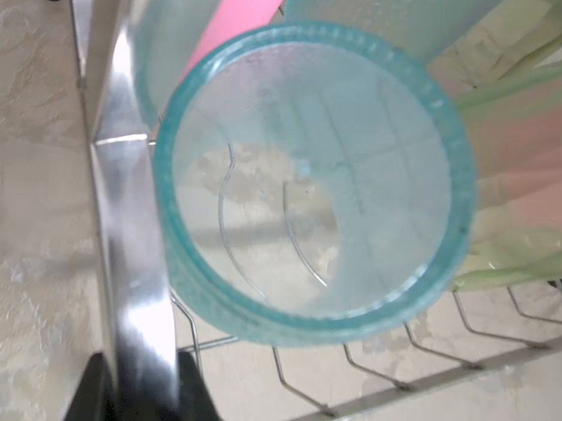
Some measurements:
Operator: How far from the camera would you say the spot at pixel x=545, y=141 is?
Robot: about 16.9cm
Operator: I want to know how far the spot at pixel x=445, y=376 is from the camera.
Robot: about 29.4cm
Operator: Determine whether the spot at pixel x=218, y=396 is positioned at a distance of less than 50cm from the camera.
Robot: yes
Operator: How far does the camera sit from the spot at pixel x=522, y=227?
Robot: about 18.6cm
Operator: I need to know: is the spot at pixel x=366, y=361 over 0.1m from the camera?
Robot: yes
